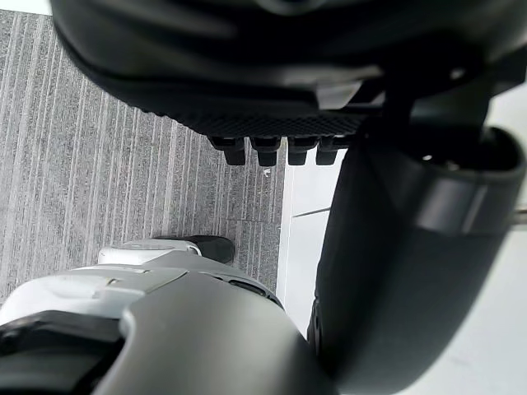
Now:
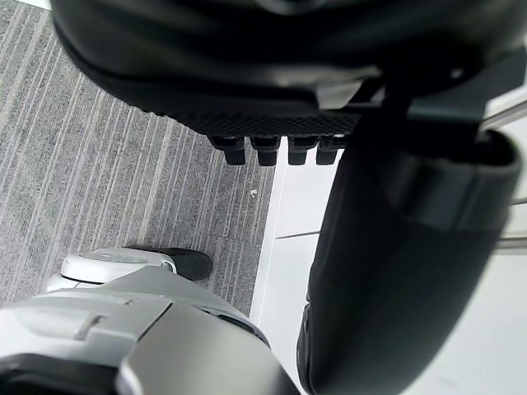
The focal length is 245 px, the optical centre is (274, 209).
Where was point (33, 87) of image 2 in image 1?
[43, 96]
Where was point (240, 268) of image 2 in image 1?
[261, 249]
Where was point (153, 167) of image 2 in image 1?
[166, 159]
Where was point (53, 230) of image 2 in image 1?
[86, 229]
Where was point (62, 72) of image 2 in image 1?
[66, 77]
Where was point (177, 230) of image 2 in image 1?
[197, 218]
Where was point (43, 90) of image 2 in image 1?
[52, 97]
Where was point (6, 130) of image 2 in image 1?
[27, 142]
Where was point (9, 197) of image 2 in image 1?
[42, 204]
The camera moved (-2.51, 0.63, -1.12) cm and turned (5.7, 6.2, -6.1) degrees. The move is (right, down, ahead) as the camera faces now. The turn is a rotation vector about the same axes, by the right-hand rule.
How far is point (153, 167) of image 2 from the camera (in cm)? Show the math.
Same point in image 1: (166, 159)
Lens distortion: small
Corrected for the turn = (166, 159) rotated by (-5.7, -6.2, 6.1) degrees = (140, 169)
Parallax in x = 140 − 153 = -13 px
Pixels from centre = 140 − 274 = -134 px
Depth = (focal length × move right − pixels from centre × move ahead) / parallax = (245 × (-2.51) − (-134) × (-1.12)) / (-13) = (-614.95 − 150.08) / (-13) = -765.03 / (-13) = 58.8 cm
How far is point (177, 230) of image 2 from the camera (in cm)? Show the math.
Same point in image 1: (197, 218)
Lens distortion: small
Corrected for the turn = (197, 218) rotated by (-5.7, -6.2, 6.1) degrees = (164, 233)
Parallax in x = 164 − 177 = -13 px
Pixels from centre = 164 − 274 = -110 px
Depth = (focal length × move right − pixels from centre × move ahead) / parallax = (245 × (-2.51) − (-110) × (-1.12)) / (-13) = (-614.95 − 123.2) / (-13) = -738.15 / (-13) = 56.8 cm
